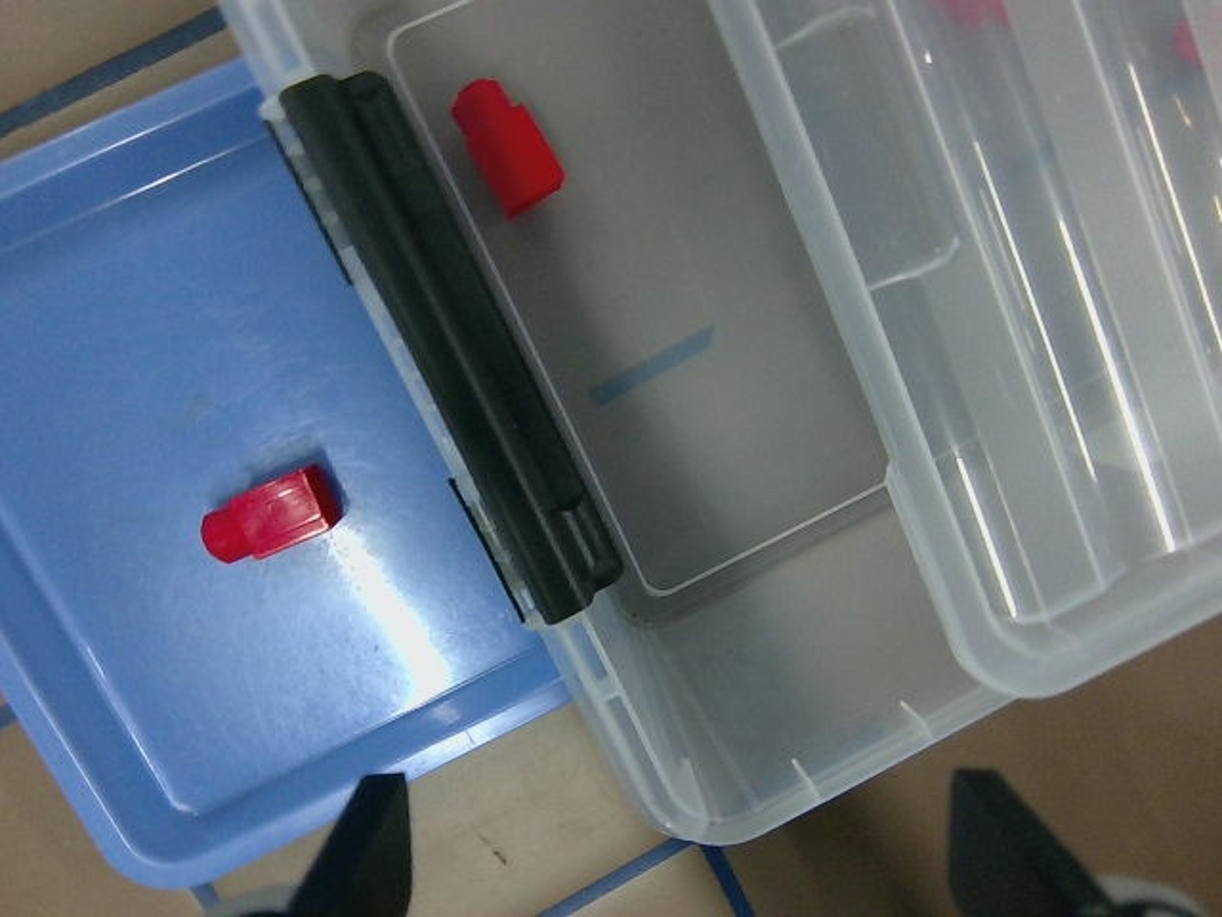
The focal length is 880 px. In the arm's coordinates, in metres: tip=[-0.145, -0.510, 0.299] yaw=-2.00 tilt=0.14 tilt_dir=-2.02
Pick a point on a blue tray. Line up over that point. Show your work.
Blue tray: at (193, 352)
Where the gripper would land: (600, 599)
Error right in the picture: about -0.172 m
Error up in the picture: about 0.083 m
Picture right, in the arm's axes = (cos(yaw), sin(yaw)) = (cos(-2.00), sin(-2.00)) = (-0.416, -0.909)
Picture up, in the arm's axes = (-sin(yaw), cos(yaw)) = (0.909, -0.416)
Move = error right * picture right + error up * picture up = -0.172 * (-0.416, -0.909) + 0.083 * (0.909, -0.416) = (0.147, 0.122) m
Target = tip + move = (-0.145, -0.510) + (0.147, 0.122) = (0.002, -0.388) m
Length of the move = sqrt(0.147^2 + 0.122^2) = 0.191 m
Lined up already (within 0.02 m)? 0.191 >= 0.02, so no
